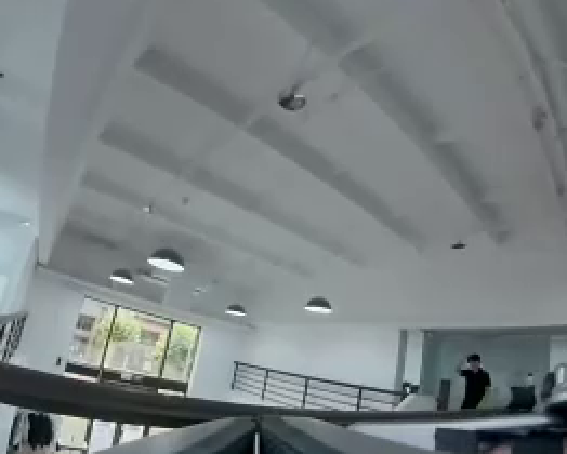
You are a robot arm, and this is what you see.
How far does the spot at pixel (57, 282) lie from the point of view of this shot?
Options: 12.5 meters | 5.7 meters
5.7 meters
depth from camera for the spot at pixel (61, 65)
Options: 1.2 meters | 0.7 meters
1.2 meters
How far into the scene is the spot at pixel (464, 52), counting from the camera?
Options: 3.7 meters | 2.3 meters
2.3 meters
